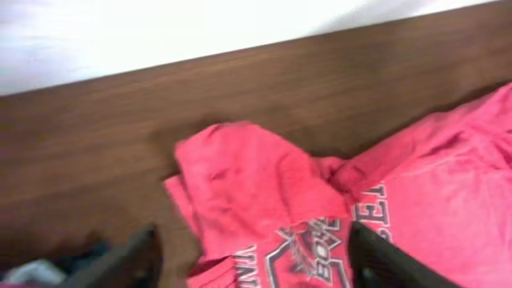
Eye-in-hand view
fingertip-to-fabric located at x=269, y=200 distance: 23.4 centimetres
